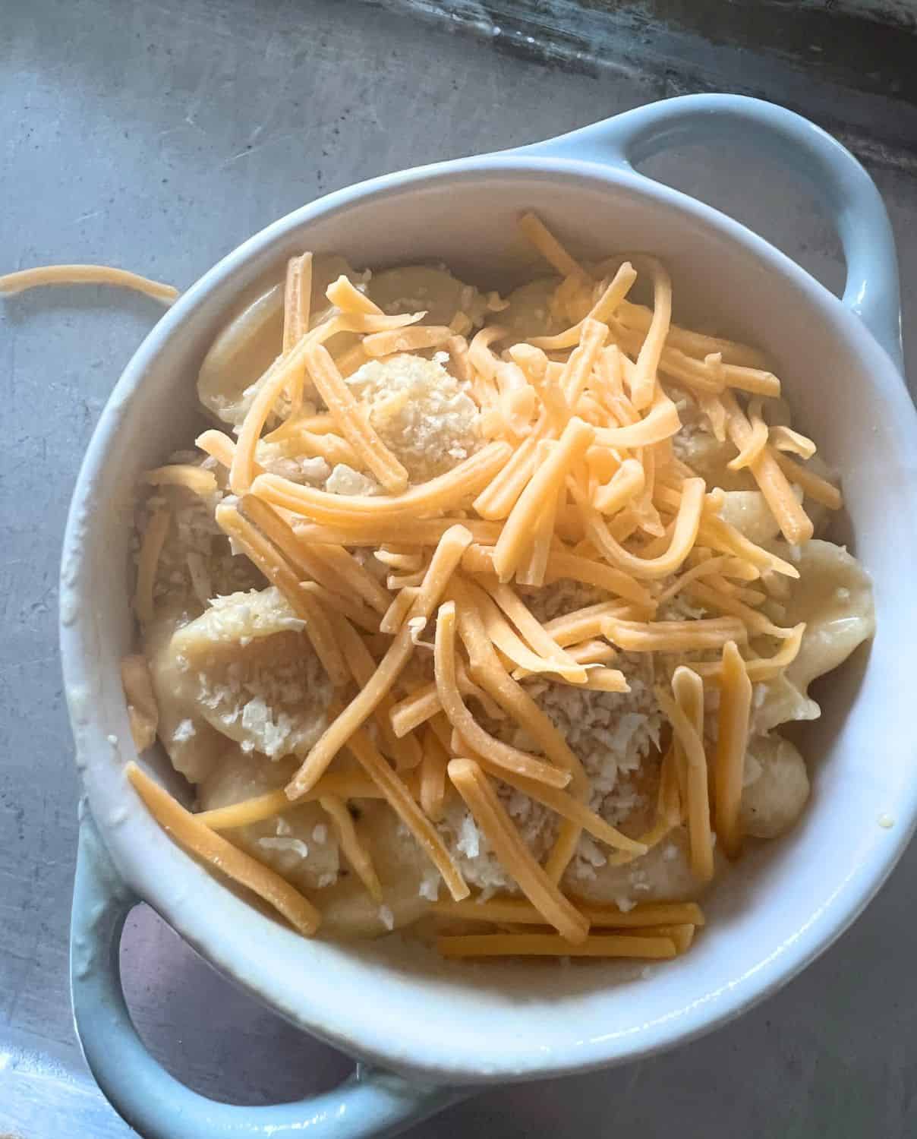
Q1. How long do you think the ramekin handle seen at column 786, row 149 is? Use cm. Leave out the unit.
A1. 3.9

Q2. How far from the camera would you say the bowl rim is? Use cm. Leave out the unit.
A2. 17.8

Q3. How wide does the bowl rim measure? Use cm. Leave out the unit.
A3. 10.8

Q4. How far back from the lens is the ramekin handle seen at column 786, row 149? Use cm. Leave out the unit.
A4. 19.5

